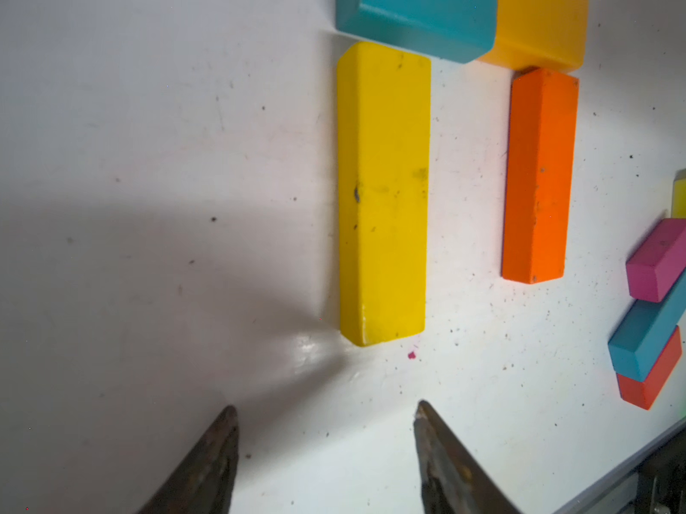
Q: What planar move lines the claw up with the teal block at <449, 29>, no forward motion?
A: Right 4.3 cm; up 10.7 cm.
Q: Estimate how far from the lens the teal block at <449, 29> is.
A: 9.8 cm.
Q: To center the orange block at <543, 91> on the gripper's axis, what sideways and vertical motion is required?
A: Right 9.4 cm; up 9.0 cm.
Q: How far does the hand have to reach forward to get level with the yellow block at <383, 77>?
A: 4.0 cm.
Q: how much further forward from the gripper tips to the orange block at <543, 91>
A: 7.6 cm.
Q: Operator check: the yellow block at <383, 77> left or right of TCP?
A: Right.
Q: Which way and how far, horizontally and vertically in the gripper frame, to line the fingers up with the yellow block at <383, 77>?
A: Right 1.9 cm; up 9.3 cm.
